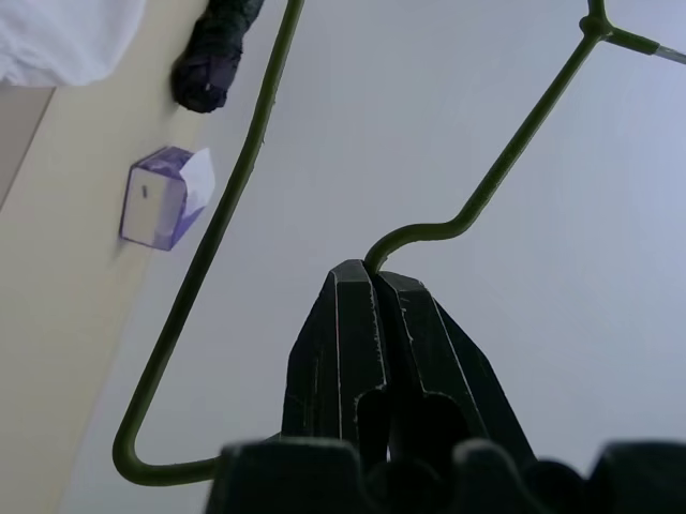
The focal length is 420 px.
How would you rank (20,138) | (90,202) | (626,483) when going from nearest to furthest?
(626,483)
(20,138)
(90,202)

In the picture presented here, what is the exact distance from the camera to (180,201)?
1.524 ft

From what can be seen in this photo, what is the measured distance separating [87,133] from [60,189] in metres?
0.05

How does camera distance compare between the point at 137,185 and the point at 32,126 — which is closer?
the point at 32,126

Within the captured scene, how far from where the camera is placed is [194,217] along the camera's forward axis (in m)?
0.53

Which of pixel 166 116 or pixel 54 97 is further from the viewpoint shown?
pixel 166 116

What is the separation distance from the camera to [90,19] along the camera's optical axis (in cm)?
23.8

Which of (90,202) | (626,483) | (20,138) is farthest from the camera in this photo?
(90,202)

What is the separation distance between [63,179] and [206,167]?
230mm

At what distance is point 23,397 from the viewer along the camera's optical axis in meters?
0.36

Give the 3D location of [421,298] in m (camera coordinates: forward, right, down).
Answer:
(0.075, 0.014, 0.008)

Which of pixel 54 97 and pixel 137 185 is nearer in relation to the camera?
pixel 54 97

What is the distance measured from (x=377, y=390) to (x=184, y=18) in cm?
51.5

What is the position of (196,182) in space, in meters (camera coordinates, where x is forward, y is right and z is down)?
(0.504, -0.172, -0.087)

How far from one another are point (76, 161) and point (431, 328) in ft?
1.15

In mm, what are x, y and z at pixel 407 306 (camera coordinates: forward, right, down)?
(72, 11, 9)

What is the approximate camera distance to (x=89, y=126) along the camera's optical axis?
1.079 feet

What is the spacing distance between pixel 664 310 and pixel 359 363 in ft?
2.85

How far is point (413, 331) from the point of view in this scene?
0.221 feet

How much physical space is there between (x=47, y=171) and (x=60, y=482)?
45.9 centimetres

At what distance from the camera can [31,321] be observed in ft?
1.11

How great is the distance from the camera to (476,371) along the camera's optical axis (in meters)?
0.06

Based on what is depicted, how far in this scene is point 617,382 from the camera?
695 mm
